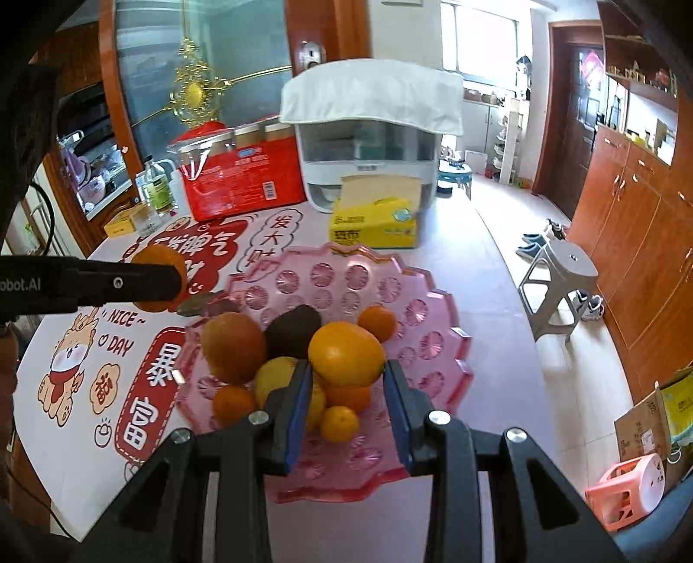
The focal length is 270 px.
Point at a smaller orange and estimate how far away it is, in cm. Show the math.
Location: (376, 317)
Edge pixels: (364, 309), (394, 333)
Apparent size = sqrt((394 - 364)^2 + (333 - 309)^2) = 38 px
Physical size ≈ 3.9 cm
Depth = focal length * physical size / apparent size = 270 * 3.9 / 38 = 27.7 cm
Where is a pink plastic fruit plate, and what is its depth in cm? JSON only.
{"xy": [340, 280], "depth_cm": 31.9}
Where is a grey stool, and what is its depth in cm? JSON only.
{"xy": [571, 268], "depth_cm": 81.6}
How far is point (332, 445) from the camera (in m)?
0.20
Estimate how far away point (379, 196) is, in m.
0.40
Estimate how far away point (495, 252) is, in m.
0.40
